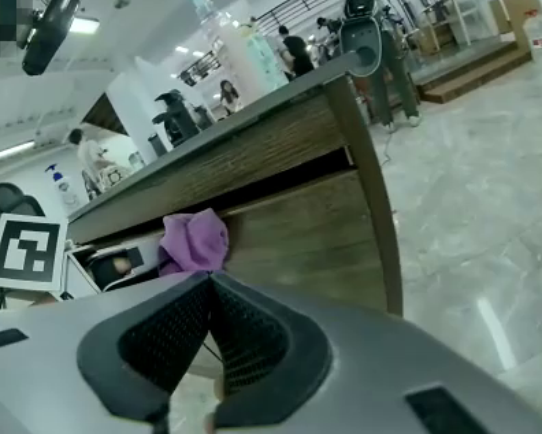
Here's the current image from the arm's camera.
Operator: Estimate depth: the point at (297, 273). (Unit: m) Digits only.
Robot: 0.258
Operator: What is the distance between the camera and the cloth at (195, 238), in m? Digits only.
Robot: 0.208
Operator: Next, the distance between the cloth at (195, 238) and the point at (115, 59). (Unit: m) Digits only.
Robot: 3.982
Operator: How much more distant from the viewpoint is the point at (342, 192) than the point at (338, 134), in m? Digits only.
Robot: 0.029
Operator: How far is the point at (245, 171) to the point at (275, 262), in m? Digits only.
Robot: 0.118
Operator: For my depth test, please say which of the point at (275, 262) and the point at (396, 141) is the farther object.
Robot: point at (396, 141)
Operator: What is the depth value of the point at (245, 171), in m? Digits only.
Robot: 0.192
